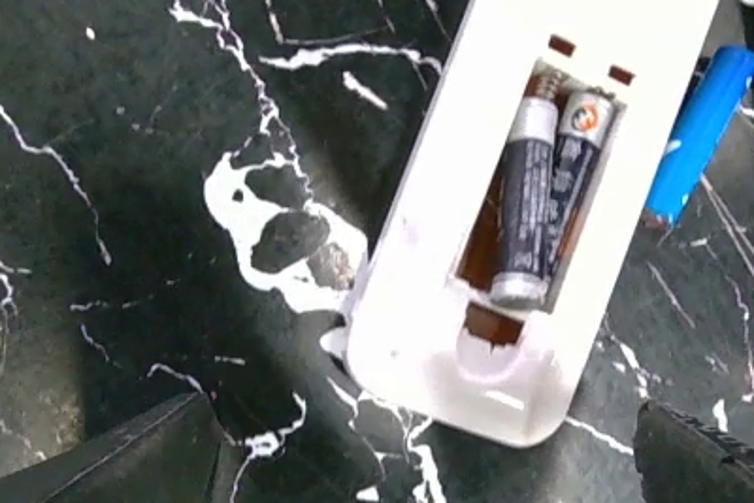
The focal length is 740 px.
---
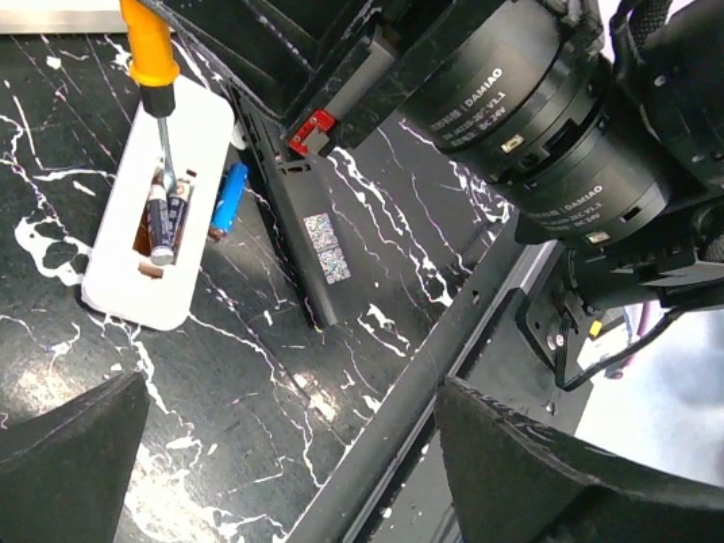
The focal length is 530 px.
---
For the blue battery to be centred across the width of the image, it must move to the right.
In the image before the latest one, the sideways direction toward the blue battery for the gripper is right.
